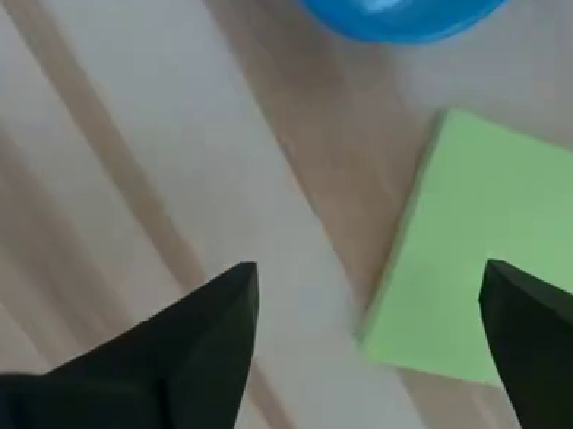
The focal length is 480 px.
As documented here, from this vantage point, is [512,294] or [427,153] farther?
[427,153]

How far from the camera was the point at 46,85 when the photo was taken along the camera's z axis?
12.6cm

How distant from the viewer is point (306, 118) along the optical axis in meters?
0.130

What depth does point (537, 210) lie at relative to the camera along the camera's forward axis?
0.138 meters

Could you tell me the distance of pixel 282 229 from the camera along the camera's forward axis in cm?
13.6

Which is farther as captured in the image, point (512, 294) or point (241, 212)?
point (241, 212)

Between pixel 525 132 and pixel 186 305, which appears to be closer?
pixel 186 305

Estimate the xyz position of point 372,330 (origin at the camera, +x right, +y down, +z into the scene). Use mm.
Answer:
(26, 35, 142)

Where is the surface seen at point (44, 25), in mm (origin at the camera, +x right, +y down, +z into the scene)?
(-61, -48, 123)

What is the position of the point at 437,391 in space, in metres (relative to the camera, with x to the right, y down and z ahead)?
(0.048, 0.056, 0.148)

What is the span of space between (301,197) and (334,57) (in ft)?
0.131

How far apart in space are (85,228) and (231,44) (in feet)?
0.208

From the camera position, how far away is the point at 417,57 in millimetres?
128

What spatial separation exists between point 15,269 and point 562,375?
13.3 centimetres

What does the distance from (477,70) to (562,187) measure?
0.045 metres

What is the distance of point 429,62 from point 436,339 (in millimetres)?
83

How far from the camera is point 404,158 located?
134mm

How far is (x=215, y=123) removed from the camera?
0.129 meters

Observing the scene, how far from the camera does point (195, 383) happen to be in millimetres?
70

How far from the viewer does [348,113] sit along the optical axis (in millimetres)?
130
